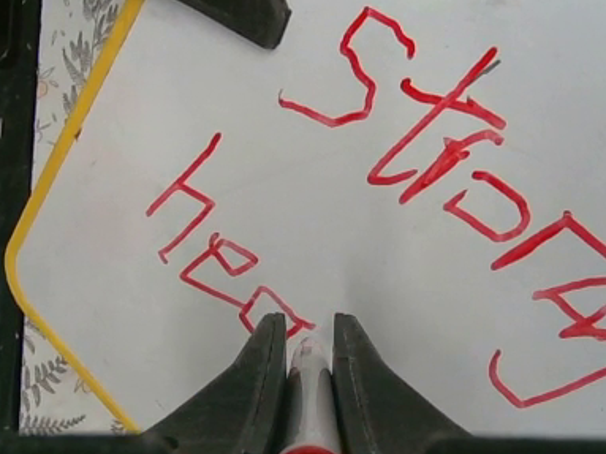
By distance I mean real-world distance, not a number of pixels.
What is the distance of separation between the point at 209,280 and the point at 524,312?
111 millimetres

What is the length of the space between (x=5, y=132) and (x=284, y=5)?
10.05 inches

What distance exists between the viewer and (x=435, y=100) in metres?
0.169

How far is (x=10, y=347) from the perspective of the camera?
34.1cm

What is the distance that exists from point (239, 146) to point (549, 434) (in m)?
0.132

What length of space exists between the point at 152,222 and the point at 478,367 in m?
0.126

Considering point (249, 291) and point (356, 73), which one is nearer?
point (356, 73)

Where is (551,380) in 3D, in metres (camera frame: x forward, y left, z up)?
(0.178, -0.073, -0.045)

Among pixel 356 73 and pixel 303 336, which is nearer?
pixel 356 73

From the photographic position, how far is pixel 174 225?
22.7 centimetres

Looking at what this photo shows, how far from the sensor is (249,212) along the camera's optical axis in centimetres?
21.0

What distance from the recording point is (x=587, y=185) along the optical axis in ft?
0.519

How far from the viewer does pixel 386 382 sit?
10.3 cm

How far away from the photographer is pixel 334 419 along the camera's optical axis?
0.310ft

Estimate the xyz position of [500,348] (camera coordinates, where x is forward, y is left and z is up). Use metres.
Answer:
(0.182, -0.059, -0.036)

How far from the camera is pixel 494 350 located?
183mm

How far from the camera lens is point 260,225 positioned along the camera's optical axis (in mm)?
210

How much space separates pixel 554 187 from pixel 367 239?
5.7 cm

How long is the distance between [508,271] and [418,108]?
0.052m

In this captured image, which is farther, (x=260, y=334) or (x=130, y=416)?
(x=130, y=416)

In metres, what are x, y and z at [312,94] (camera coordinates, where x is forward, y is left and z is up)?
(0.186, -0.003, 0.039)

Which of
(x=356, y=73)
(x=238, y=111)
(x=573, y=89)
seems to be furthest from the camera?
(x=238, y=111)

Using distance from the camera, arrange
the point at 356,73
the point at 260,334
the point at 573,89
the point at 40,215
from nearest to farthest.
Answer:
the point at 260,334, the point at 573,89, the point at 356,73, the point at 40,215
